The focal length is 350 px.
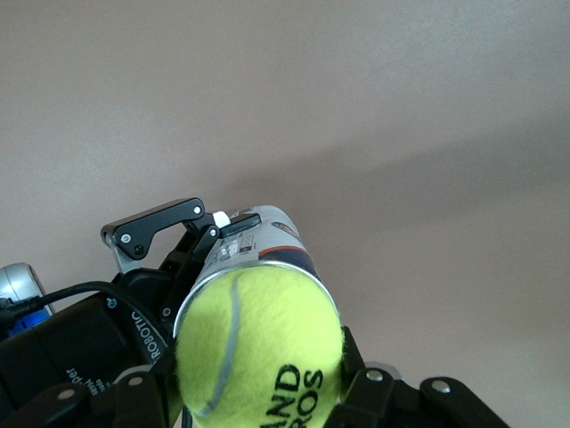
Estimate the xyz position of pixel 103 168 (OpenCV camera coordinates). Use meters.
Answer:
(-0.220, -0.057, 0.411)

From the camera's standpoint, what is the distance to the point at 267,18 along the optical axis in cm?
35.1

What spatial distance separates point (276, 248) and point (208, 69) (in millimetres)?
273

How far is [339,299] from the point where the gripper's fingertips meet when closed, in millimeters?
287

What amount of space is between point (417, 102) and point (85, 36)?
14.29 inches

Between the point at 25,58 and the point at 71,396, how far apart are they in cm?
42.6

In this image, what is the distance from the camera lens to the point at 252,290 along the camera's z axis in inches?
4.79

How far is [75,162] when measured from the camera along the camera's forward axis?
41.2 centimetres

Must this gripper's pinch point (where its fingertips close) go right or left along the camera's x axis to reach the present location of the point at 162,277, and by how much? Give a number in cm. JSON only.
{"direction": "left", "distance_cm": 6.7}

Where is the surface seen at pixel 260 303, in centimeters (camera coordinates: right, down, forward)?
(-0.9, 3.0, 11.8)

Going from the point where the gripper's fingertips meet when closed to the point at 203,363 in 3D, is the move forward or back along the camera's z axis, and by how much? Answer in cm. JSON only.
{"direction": "back", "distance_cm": 5.0}

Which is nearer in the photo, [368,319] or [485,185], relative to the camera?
[485,185]

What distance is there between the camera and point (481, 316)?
426mm

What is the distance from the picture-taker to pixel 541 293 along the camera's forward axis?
41.0 centimetres

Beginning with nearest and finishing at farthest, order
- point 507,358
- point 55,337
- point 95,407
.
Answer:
point 95,407
point 55,337
point 507,358

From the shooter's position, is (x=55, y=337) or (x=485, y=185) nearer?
(x=55, y=337)

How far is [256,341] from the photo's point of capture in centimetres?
11.1

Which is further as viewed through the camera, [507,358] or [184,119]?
[507,358]

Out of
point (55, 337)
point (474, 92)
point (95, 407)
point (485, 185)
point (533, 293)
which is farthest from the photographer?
point (533, 293)

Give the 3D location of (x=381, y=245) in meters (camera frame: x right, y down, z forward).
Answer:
(0.113, 0.036, 0.411)

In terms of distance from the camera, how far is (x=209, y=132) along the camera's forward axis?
15.36 inches

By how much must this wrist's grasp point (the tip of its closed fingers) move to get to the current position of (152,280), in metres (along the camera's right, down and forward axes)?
(-0.071, -0.020, 0.046)

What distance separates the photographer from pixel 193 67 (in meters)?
0.371

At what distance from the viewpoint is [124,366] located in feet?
0.579

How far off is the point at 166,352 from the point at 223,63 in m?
0.320

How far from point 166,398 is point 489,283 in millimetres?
410

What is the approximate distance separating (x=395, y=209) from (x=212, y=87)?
24.7 centimetres
